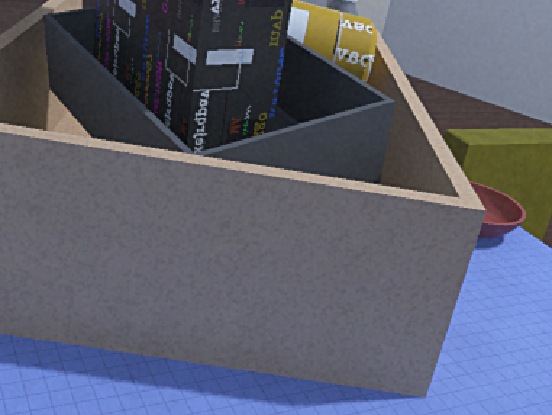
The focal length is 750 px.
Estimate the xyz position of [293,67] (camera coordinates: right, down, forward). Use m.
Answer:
(0.012, -0.100, 0.533)

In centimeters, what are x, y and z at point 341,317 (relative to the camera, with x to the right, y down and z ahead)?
(3.5, 5.9, 41.2)

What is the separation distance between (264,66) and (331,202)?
0.109 meters

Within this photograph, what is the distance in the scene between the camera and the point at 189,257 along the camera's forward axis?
1.295 ft

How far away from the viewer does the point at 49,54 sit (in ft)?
1.775

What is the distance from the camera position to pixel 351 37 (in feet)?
2.030

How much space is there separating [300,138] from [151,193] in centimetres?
9.8

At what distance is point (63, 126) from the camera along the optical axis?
681mm

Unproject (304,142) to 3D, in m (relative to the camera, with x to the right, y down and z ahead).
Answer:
(0.017, -0.037, 0.433)

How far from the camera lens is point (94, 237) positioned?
0.389 metres

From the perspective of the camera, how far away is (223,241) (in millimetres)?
391

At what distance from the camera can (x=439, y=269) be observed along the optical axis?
0.399m

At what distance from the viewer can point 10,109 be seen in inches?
20.66

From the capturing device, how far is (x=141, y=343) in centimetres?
41.9

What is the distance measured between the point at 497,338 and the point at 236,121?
0.225 meters
